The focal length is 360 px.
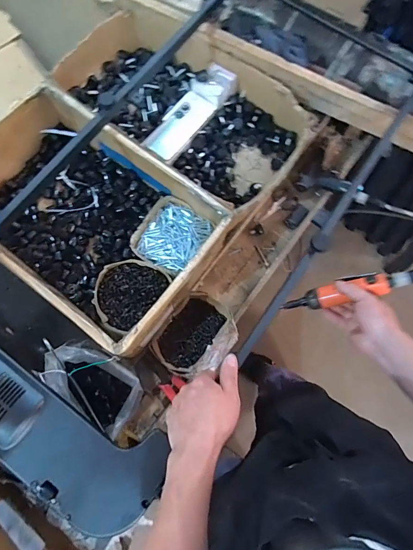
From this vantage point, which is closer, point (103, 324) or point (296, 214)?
point (103, 324)

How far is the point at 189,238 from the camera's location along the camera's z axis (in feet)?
2.536

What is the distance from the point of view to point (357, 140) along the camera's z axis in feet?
3.359

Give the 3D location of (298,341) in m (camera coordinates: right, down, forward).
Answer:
(0.358, 0.258, 1.436)

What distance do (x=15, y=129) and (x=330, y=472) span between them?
84.8 centimetres

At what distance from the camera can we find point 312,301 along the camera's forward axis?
68.6cm

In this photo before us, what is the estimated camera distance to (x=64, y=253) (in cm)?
81.1

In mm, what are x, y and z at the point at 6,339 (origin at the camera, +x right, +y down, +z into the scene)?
(-474, 151, 828)

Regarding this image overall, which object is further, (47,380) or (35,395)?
(47,380)

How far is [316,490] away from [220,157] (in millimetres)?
709

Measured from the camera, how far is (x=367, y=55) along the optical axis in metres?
0.802

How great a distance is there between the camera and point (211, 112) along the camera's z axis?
860 mm

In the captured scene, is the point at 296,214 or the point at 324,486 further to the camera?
the point at 296,214

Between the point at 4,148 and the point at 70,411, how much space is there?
0.583 meters

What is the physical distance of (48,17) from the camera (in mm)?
1761

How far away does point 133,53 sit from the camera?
94.0cm

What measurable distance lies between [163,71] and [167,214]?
445 mm

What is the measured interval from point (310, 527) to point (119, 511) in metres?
0.296

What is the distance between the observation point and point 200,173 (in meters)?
0.863

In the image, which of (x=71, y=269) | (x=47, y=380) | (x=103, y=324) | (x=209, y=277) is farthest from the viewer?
(x=209, y=277)

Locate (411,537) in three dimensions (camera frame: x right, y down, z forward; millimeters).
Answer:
(149, 191, 279)

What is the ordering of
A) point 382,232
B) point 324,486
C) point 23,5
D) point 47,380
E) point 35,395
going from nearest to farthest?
point 324,486, point 35,395, point 47,380, point 382,232, point 23,5

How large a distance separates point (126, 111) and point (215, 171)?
30.0 cm
